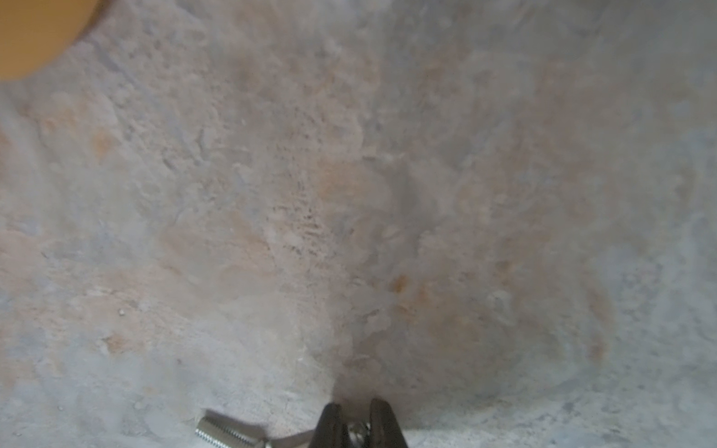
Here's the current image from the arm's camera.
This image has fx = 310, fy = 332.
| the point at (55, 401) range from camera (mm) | 109 |
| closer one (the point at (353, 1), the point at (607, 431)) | point at (353, 1) |
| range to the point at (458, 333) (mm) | 84 |
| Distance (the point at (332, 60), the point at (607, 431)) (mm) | 121 |
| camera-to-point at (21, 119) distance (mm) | 81 |
